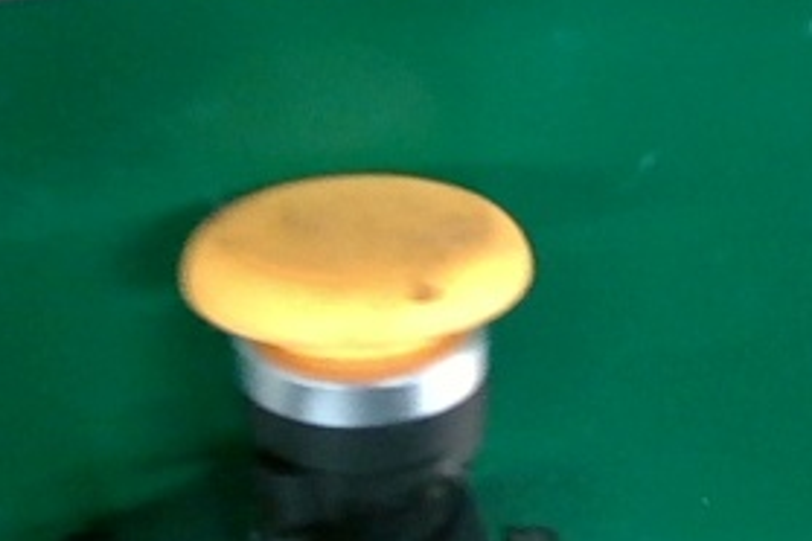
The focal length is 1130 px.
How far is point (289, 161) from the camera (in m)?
0.145
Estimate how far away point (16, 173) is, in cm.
13.8
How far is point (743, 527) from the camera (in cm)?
17.6
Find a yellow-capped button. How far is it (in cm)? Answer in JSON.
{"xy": [350, 271], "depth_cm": 12.8}
